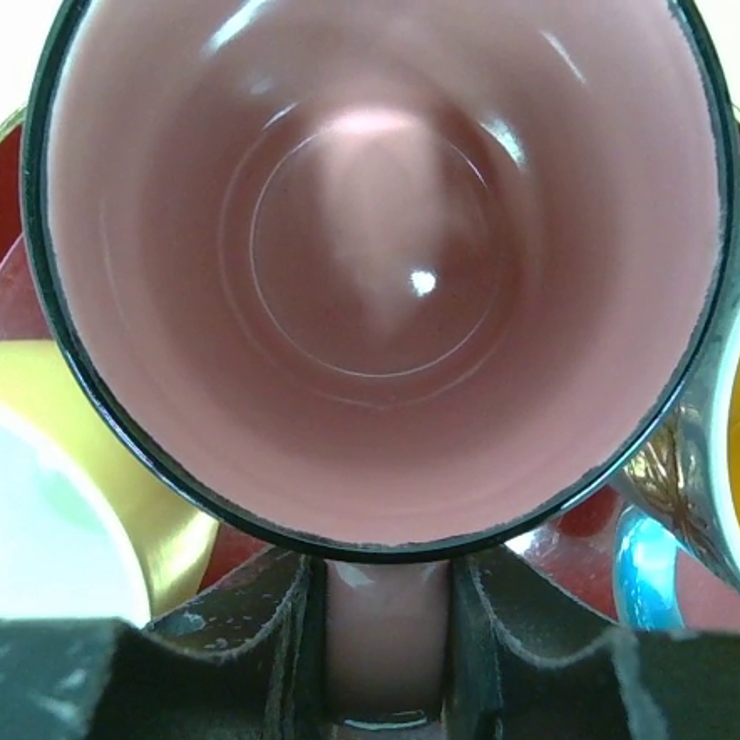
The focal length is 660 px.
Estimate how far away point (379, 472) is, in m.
0.102
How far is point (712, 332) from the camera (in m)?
0.085
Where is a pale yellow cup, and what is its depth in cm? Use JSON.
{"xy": [17, 511], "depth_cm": 17.5}
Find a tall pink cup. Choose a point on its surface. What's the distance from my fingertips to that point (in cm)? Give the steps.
Where the fingertips would meet: pixel (393, 496), depth: about 14.9 cm
Tall pink cup: pixel (379, 260), depth: about 13.1 cm
Ahead = object depth - fingertip depth = 13.1 - 14.9 = -1.8 cm
Right of the fingertips: about -0.2 cm
Down from the fingertips: about -4.9 cm
Total distance = sqrt(ahead^2 + right^2 + down^2) = sqrt((-1.8)^2 + (-0.2)^2 + (-4.9)^2) = 5.2 cm
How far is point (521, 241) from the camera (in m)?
0.127
